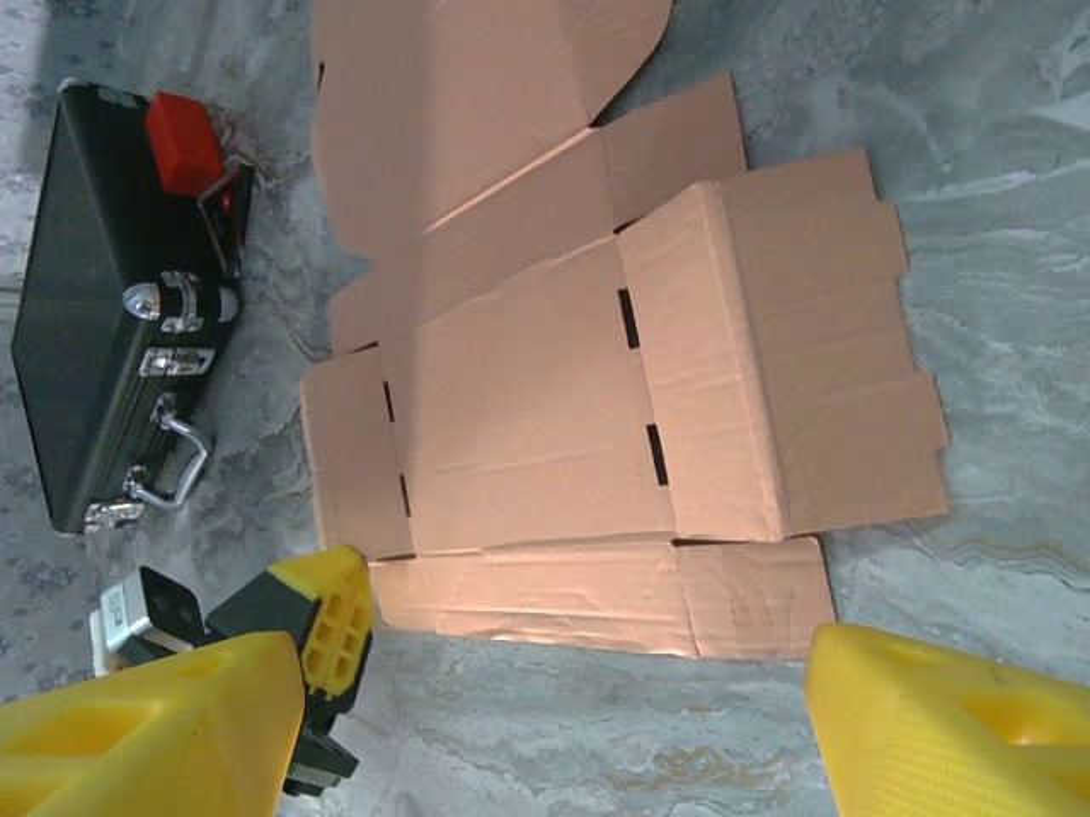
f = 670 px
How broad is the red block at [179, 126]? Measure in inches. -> 1.5 in
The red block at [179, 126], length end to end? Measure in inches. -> 2.6 in
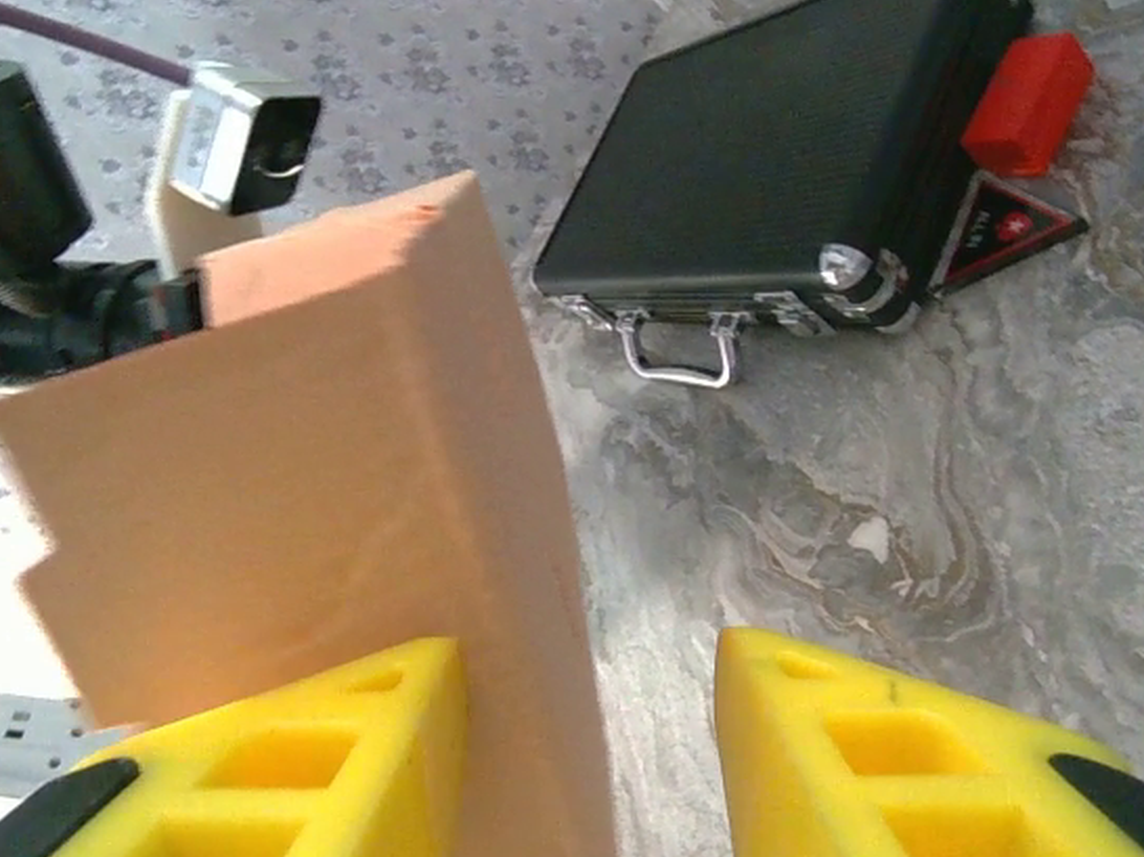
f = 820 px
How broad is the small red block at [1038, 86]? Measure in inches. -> 1.6 in
